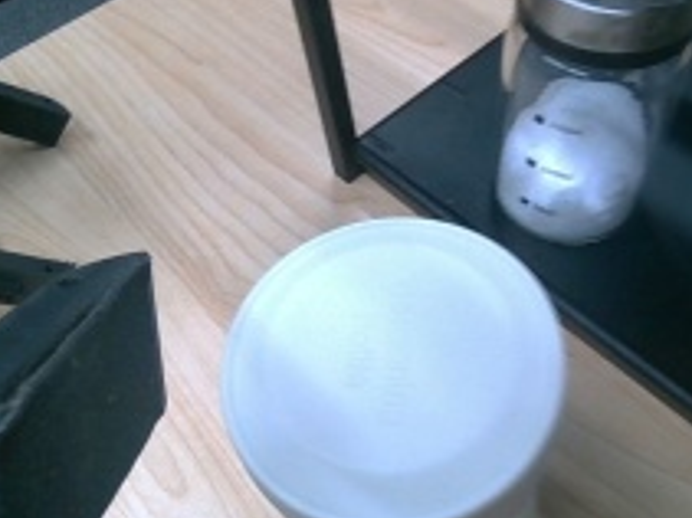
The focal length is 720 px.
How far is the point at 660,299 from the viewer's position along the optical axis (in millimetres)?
249

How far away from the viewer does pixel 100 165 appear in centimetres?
33.9

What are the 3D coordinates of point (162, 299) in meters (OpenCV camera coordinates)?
(-0.072, 0.016, 0.292)

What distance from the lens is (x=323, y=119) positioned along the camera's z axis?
286mm

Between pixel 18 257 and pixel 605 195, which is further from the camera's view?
pixel 18 257

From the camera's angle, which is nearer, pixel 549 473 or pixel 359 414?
pixel 359 414

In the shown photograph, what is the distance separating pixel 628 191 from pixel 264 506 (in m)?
0.17

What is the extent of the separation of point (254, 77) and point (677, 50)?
22.2 cm

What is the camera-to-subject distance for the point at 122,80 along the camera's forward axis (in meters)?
0.37

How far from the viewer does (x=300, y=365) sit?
0.373 feet

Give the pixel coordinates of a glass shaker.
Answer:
[601,83]

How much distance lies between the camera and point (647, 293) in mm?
251

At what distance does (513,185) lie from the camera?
255 millimetres

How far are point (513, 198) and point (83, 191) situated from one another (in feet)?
0.64

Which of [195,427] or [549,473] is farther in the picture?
[195,427]

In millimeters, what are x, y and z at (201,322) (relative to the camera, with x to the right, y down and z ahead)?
(-55, 25, 284)

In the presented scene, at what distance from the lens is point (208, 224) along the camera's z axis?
1.022ft

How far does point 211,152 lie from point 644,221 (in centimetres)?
19.3
